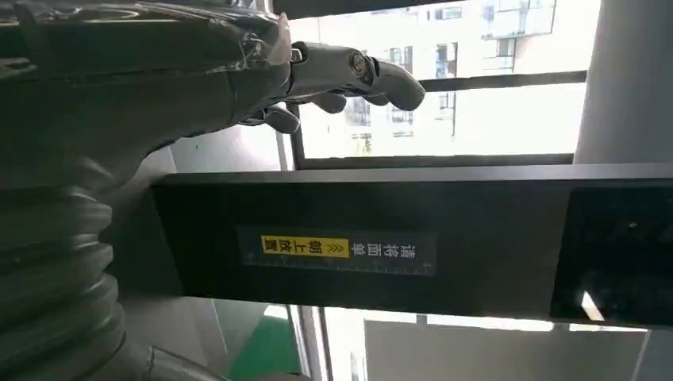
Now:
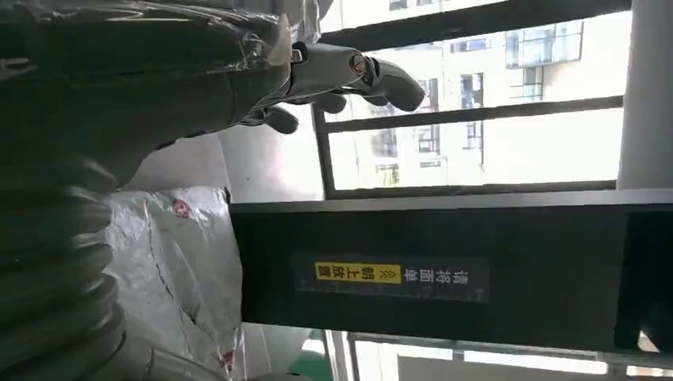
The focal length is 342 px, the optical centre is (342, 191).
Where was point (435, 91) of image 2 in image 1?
[409, 60]
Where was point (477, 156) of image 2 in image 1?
[449, 127]
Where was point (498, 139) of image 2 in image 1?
[470, 110]
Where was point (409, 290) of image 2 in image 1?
[357, 264]
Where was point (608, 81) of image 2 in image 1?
[575, 55]
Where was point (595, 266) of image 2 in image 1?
[538, 241]
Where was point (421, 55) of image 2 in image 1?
[397, 21]
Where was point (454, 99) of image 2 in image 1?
[428, 68]
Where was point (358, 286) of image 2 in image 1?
[306, 260]
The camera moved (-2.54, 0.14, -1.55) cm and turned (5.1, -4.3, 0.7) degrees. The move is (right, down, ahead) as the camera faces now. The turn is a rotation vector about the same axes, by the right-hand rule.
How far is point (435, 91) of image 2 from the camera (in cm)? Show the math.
In image 1: (409, 60)
Lens distortion: small
Without the rotation = (409, 60) rotated by (-5.1, 4.3, -0.7) degrees = (432, 91)
Shift in x = 432 - 435 = -3 px, too small to triangulate
Depth: about 203.7 cm
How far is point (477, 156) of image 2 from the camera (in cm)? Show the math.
In image 1: (449, 127)
Lens distortion: small
Without the rotation = (449, 127) rotated by (-5.1, 4.3, -0.7) degrees = (476, 155)
Shift in x = 476 - 477 = -1 px, too small to triangulate
Depth: about 201.4 cm
